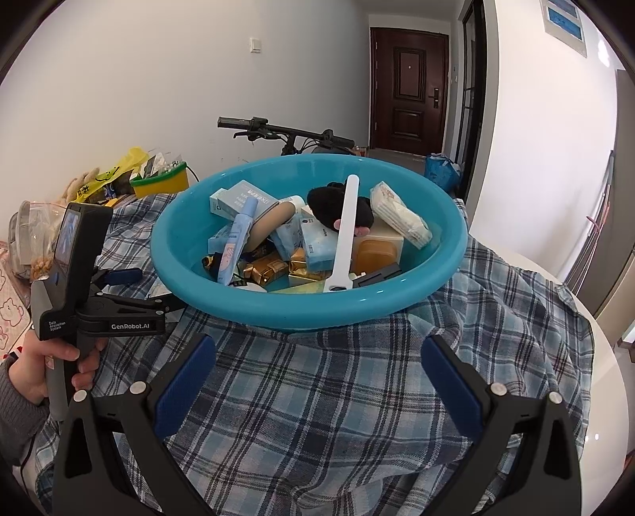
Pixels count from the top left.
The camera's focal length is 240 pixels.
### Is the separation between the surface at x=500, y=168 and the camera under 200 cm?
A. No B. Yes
B

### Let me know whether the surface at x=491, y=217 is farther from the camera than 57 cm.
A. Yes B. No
A

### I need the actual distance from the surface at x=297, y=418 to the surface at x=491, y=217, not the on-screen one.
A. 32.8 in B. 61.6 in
B

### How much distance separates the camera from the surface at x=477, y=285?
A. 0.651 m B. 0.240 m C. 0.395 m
B

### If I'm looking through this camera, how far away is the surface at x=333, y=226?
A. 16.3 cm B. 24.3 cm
B

